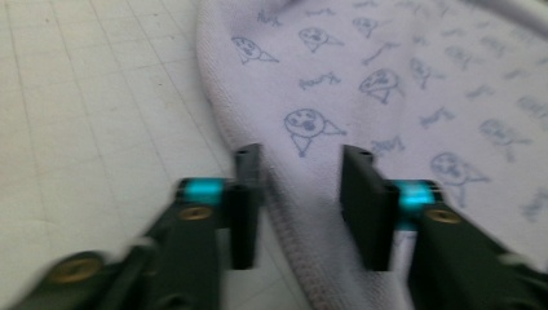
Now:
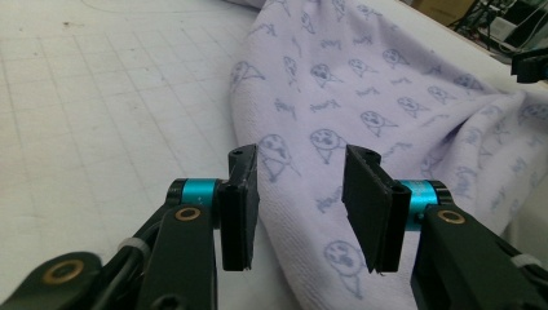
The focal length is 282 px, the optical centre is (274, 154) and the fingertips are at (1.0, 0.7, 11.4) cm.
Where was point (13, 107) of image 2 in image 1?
[21, 84]
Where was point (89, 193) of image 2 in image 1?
[108, 190]
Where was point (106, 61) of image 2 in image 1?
[126, 28]
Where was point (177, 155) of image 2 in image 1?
[210, 143]
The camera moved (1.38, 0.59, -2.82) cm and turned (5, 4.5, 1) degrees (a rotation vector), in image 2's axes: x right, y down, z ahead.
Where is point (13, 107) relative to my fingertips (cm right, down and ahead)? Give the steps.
Same point in image 1: (21, 84)
Lens distortion: small
Corrected for the turn = (21, 84) rotated by (-5, -4.5, -1) degrees = (-18, 110)
Parallax in x = -18 - 13 = -31 px
Pixels from centre = -18 - 274 = -292 px
Depth = (focal length * move right - pixels from centre * move ahead) / parallax = (282 * 1.38 - (-292) * (-2.82)) / (-31) = (389.16 - 823.44) / (-31) = -434.28 / (-31) = 14.0 cm
Right of the camera: about -13.1 cm
Down from the camera: about -2.4 cm
From the fingertips = (right, down, depth) - fingertips = (-13.1, -2.4, 14.0) - (1.0, 0.7, 11.4) = (-14.1, -3.1, 2.6) cm
Would closing now pinch that exact spot? no
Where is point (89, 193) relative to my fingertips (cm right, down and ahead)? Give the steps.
Same point in image 1: (108, 190)
Lens distortion: small
Corrected for the turn = (108, 190) rotated by (-5, -4.5, -1) degrees = (75, 221)
Parallax in y = 221 - 193 = 28 px
Pixels from centre = 221 - 154 = 67 px
Depth = (focal length * move down - pixels from centre * move ahead) / parallax = (282 * 0.59 - 67 * (-2.82)) / 28 = (166.38 - (-188.94)) / 28 = 355.32 / 28 = 12.7 cm
Right of the camera = (x - centre x) * depth / focal length = (89 - 274) * 12.7 / 282 = -8.3 cm
Down from the camera = (y - centre y) * depth / focal length = (193 - 154) * 12.7 / 282 = 1.8 cm
From the fingertips = (right, down, depth) - fingertips = (-8.3, 1.8, 12.7) - (1.0, 0.7, 11.4) = (-9.3, 1.1, 1.3) cm
Would closing now pinch that exact spot? no
